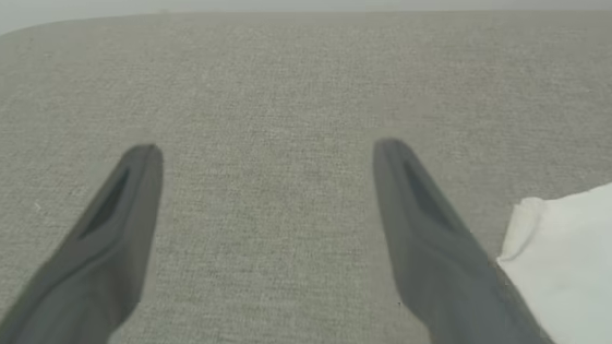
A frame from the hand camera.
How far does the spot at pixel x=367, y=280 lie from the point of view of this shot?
21.7 centimeters
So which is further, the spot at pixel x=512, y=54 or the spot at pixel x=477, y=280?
The spot at pixel x=512, y=54
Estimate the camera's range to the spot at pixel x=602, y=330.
19.4 centimeters
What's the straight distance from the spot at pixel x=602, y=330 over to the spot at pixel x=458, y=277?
15.2 centimeters
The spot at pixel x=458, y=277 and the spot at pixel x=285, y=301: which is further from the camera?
The spot at pixel x=285, y=301
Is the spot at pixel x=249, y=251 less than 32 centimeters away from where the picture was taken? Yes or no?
Yes
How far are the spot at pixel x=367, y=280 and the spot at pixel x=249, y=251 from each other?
5.1 centimeters
